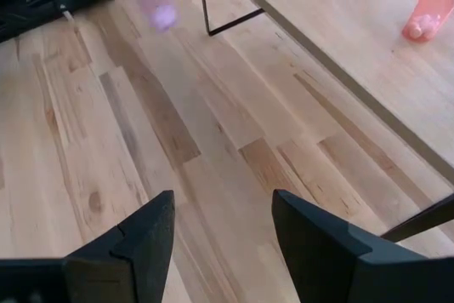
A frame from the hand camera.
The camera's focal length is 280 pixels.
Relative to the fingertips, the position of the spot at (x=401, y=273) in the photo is lower.
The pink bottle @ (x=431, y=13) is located 23.0 cm from the end effector's fingertips.
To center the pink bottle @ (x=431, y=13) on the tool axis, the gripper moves 16.4 cm right and 8.3 cm up.
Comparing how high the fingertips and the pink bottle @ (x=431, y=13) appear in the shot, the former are lower.
